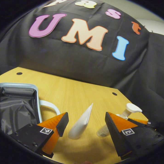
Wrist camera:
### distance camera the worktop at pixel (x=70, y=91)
roughly 0.451 m

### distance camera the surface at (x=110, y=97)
roughly 0.514 m

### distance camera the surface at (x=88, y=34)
roughly 0.457 m

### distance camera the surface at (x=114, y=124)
roughly 0.083 m

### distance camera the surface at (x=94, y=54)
roughly 0.538 m

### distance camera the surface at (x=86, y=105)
roughly 0.363 m

